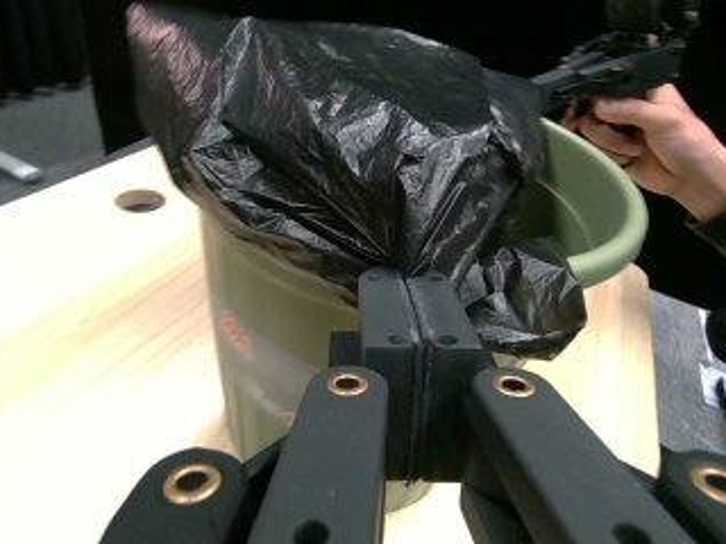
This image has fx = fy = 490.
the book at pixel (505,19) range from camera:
No book visible
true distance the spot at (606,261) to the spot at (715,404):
1469 millimetres
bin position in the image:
(577,205)
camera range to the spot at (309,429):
61 millimetres
